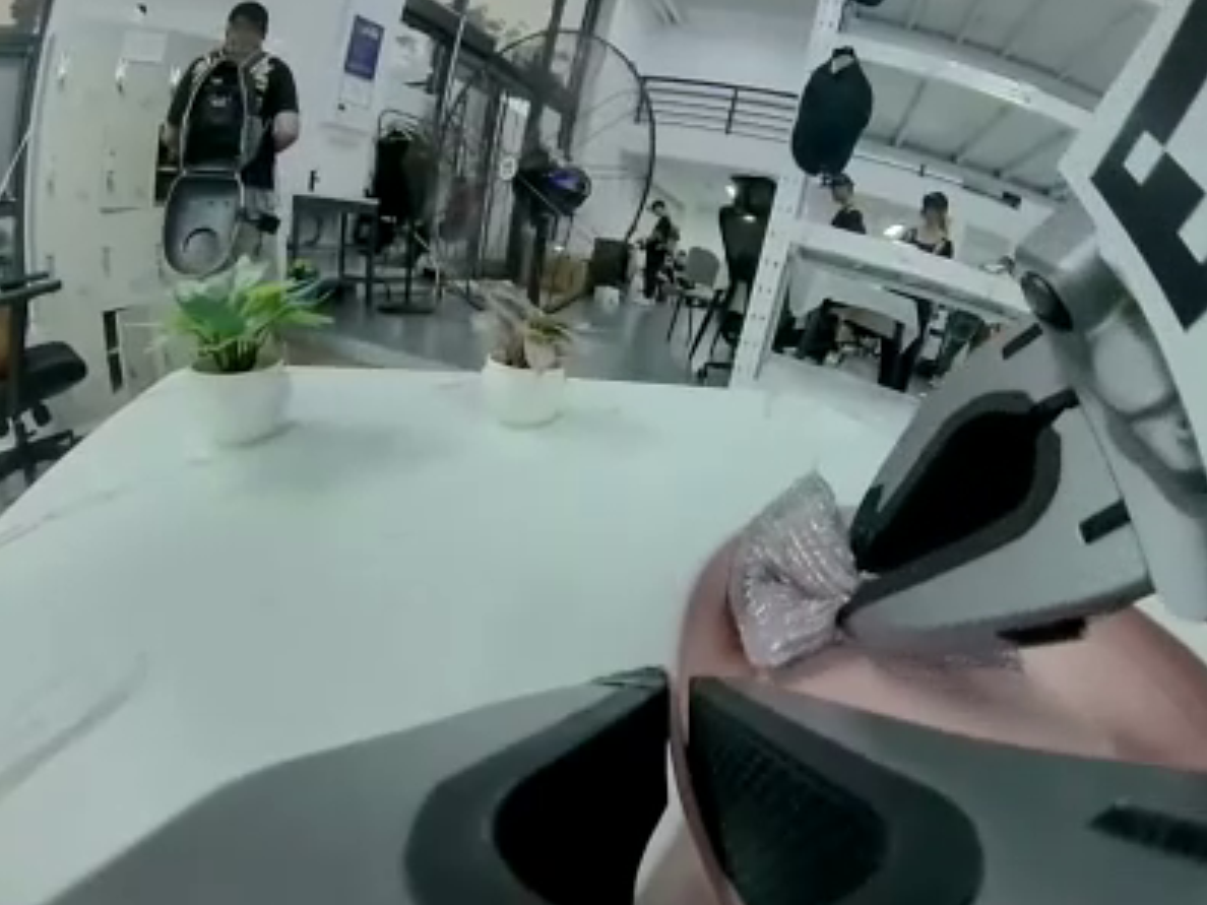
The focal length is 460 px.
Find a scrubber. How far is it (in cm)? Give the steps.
Pixel: (790, 577)
Edge pixels: (771, 502), (809, 652)
Span in pixels = √((809 - 771)² + (652 - 502)²) = 155 px
Physical span ≈ 5.7 cm
Depth = focal length · physical span / span in pixels = 460 · 5.7 / 155 = 16.9 cm
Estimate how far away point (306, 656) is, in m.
0.116
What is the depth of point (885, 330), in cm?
205.8
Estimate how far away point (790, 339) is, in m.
1.981
